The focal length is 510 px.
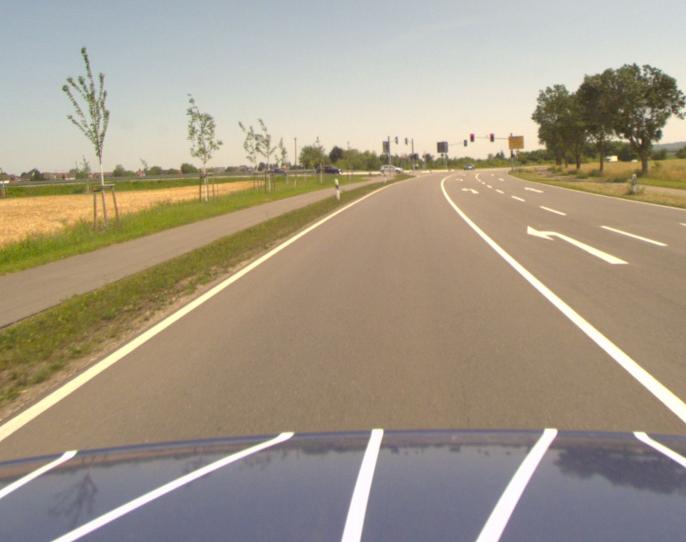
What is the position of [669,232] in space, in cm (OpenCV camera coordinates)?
(758, -88, 1139)

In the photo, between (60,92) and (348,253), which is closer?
(348,253)

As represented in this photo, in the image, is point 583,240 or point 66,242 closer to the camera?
point 583,240

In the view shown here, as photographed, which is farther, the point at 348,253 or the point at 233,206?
the point at 233,206

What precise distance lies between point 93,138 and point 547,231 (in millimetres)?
15447

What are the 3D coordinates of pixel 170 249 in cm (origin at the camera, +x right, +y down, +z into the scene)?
(-462, -65, 1432)

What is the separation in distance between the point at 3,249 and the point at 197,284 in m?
8.82

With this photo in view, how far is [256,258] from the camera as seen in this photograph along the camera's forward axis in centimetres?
976

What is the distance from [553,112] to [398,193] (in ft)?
160

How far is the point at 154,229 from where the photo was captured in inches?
737

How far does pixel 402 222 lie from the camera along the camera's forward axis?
14827mm

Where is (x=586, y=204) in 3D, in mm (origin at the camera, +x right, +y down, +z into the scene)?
(9329, -2485, 18810)

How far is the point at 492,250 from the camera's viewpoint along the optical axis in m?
9.72

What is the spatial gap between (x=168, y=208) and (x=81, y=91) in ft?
25.0

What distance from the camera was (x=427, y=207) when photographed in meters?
19.4

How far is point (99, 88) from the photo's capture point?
698 inches

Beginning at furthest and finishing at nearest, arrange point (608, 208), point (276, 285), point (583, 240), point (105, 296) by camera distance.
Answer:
1. point (608, 208)
2. point (583, 240)
3. point (105, 296)
4. point (276, 285)

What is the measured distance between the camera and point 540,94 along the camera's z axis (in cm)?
6501

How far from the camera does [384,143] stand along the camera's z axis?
74836 millimetres

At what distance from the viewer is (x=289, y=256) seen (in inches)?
388

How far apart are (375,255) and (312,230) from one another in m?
4.12

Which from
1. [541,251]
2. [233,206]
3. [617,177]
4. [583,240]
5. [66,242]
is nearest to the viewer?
[541,251]

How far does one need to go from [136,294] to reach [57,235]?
424 inches
